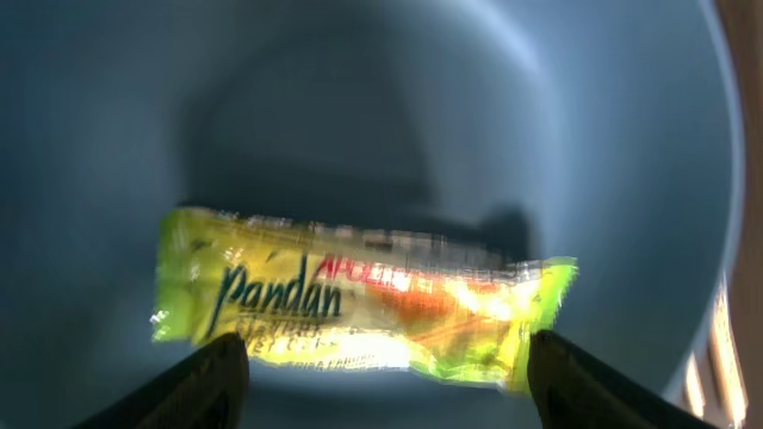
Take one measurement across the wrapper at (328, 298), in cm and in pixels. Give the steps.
Real span ≈ 12.5 cm
Opposite edges: (158, 276), (546, 328)
Span in the image = √((546 − 158)² + (328 − 276)²) = 391 px
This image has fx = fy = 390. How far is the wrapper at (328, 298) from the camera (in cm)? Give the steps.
Depth = focal length × real span / span in the image = 390 × 12.5 / 391 = 12.5 cm
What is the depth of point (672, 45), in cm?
11.0
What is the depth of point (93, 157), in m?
0.104
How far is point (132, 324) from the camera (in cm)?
11.0
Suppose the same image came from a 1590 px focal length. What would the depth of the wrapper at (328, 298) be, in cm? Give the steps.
Depth = focal length × real span / span in the image = 1590 × 12.5 / 391 = 50.8 cm
